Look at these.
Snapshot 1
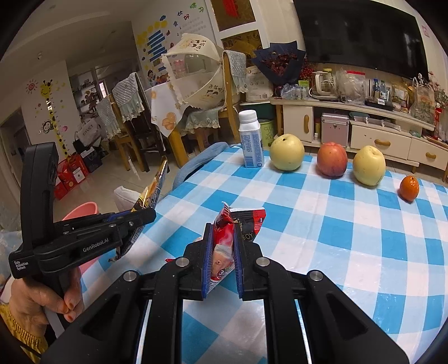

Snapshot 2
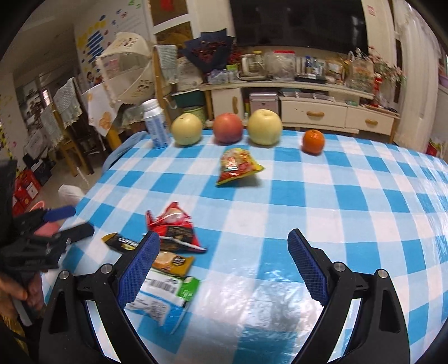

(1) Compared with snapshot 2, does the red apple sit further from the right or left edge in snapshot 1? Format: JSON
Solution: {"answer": "left"}
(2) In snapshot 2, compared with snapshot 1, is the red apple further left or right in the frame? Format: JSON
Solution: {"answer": "left"}
